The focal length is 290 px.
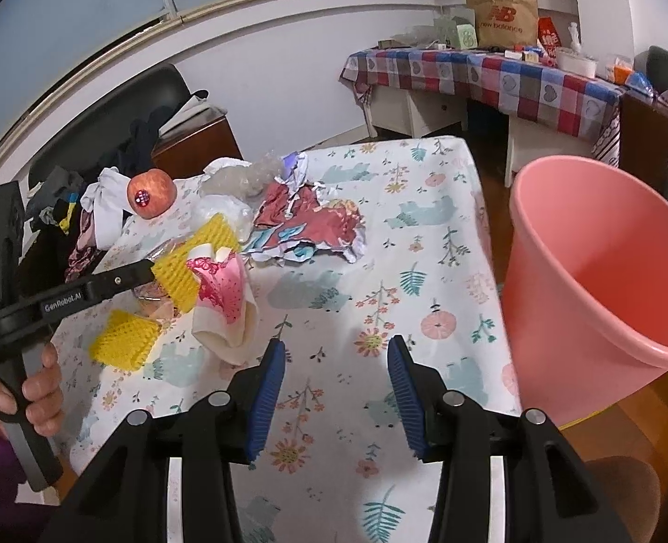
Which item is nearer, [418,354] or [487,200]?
[418,354]

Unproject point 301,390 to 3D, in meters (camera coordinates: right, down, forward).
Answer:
(-0.020, 0.071, 0.162)

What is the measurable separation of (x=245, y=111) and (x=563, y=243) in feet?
4.498

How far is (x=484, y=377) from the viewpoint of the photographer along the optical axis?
132 mm

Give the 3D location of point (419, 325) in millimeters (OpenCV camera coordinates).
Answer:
(54, 34, 174)

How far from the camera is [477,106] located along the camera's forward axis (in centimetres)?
129.7

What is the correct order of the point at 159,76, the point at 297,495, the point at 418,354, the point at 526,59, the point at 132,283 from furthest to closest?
the point at 159,76 → the point at 526,59 → the point at 132,283 → the point at 418,354 → the point at 297,495

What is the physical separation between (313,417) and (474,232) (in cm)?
17.5

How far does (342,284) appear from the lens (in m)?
0.215

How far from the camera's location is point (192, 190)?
1.361 ft

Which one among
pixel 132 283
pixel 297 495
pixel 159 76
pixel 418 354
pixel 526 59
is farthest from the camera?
pixel 159 76

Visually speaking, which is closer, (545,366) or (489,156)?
(545,366)

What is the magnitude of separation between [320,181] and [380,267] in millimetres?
160

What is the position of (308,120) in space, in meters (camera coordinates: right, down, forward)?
(-0.138, -0.800, 1.374)

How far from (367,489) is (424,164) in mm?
310

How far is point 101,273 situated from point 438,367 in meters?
0.226

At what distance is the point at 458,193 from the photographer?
24.1cm

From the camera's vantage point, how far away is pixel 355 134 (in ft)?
5.111

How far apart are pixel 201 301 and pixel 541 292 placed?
0.211 meters

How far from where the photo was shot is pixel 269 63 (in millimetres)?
1083

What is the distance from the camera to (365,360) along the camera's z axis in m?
0.167

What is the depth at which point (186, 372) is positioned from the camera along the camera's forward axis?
18.7cm

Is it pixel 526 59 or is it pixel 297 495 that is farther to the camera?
pixel 526 59
